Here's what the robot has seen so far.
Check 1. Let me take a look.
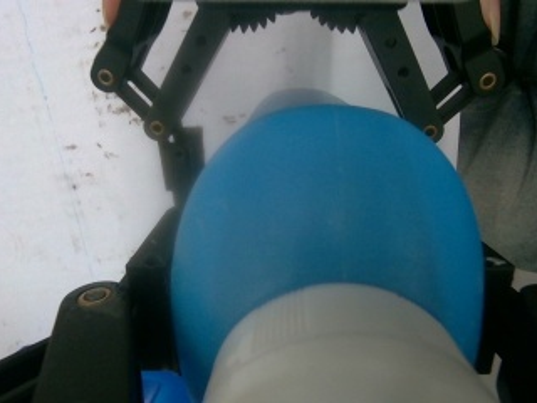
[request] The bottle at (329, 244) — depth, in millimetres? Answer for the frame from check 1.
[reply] approximately 68 mm
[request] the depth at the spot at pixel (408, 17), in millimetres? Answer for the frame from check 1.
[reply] approximately 240 mm
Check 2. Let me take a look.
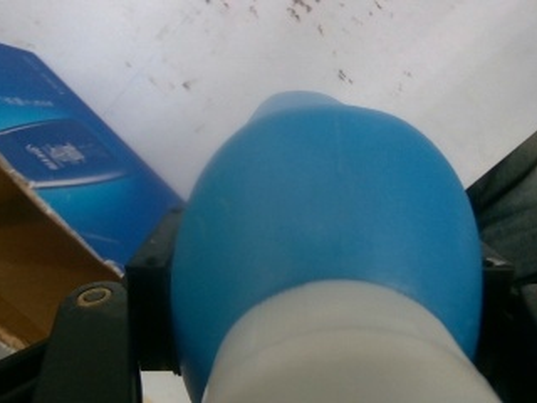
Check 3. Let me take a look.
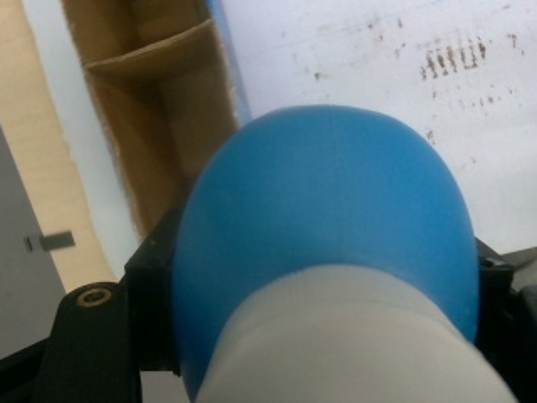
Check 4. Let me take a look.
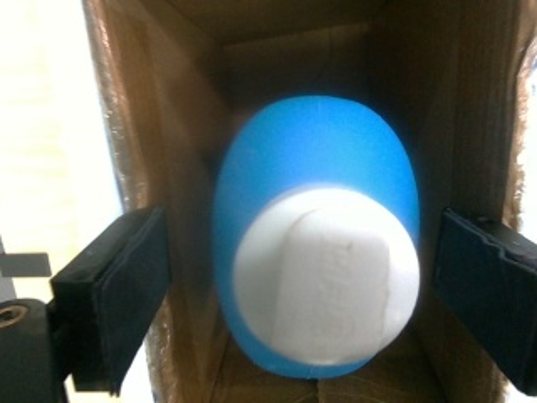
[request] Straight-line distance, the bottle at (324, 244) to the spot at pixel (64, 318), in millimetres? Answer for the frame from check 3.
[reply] approximately 48 mm
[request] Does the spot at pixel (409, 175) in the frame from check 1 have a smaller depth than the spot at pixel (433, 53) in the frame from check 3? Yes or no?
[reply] yes
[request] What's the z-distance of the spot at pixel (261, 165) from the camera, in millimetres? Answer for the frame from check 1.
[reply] approximately 71 mm
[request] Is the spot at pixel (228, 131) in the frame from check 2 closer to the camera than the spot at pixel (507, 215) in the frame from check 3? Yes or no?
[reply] yes
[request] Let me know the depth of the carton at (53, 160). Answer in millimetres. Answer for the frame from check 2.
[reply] approximately 241 mm
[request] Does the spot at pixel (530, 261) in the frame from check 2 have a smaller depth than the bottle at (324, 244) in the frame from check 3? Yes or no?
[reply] no
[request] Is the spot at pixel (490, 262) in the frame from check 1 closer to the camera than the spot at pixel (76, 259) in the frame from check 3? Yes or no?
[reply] yes
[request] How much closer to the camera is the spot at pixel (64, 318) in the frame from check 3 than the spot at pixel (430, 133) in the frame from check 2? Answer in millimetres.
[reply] 279 mm
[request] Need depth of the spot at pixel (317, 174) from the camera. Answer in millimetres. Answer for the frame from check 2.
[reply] approximately 71 mm
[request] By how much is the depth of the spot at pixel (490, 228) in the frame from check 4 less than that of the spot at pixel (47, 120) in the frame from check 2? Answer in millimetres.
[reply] 196 mm
